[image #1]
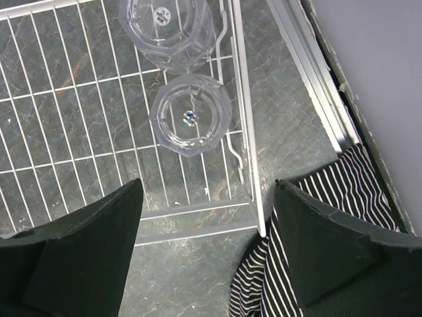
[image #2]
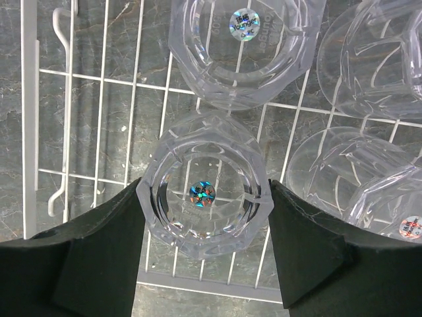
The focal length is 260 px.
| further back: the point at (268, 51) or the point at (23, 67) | The point at (23, 67) |
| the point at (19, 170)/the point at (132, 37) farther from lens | The point at (19, 170) |
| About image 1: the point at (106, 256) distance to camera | 3.8 inches |
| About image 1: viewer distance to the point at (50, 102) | 13.5 inches |
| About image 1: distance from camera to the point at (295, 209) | 4.4 inches |
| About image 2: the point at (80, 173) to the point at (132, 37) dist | 5.8 inches |
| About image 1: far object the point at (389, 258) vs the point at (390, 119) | The point at (390, 119) |
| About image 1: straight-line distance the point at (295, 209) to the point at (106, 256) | 3.1 inches |
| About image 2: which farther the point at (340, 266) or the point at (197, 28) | The point at (197, 28) |
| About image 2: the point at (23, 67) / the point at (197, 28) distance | 6.1 inches |
